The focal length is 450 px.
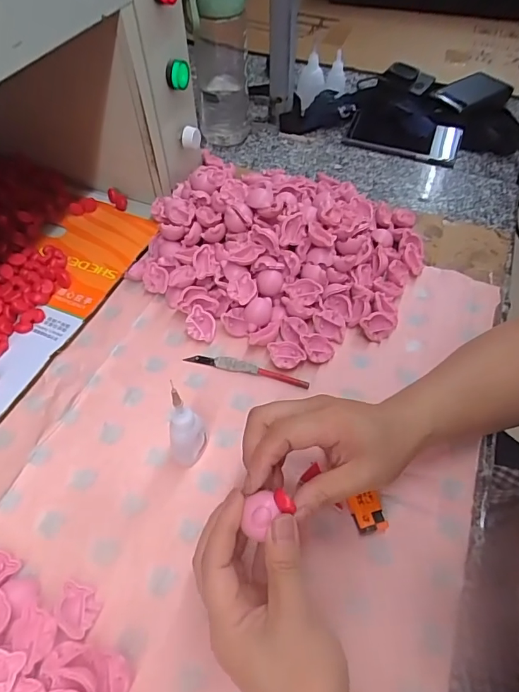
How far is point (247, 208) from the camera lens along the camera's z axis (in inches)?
18.17

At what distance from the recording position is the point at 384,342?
0.448m

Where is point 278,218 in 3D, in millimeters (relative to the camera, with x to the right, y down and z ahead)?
(20, -132, 465)

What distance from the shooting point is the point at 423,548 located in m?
0.331

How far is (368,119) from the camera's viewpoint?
2.129ft

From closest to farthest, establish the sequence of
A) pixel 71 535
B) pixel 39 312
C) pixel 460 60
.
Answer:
pixel 71 535 < pixel 39 312 < pixel 460 60

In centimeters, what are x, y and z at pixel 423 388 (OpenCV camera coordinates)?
(12.7, 3.3, 34.6)

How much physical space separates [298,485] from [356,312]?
0.230 meters

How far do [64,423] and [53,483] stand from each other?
0.172 ft

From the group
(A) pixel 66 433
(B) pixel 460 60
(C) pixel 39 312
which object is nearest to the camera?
(A) pixel 66 433

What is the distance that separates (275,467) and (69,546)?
7.06 inches

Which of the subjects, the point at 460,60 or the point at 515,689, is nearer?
the point at 515,689

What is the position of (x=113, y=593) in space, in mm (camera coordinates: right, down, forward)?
(-103, 174, 316)

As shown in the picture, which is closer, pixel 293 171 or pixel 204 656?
pixel 204 656

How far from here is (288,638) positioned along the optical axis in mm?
231

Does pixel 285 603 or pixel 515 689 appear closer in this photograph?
pixel 285 603

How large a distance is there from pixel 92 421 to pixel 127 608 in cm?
15.1

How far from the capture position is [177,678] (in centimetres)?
28.9

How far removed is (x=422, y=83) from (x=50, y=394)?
2.223 feet

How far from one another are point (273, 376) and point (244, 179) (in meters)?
0.266

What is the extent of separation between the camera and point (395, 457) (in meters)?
0.287

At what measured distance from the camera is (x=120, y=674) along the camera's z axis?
0.905 feet

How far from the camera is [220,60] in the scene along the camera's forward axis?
798 mm
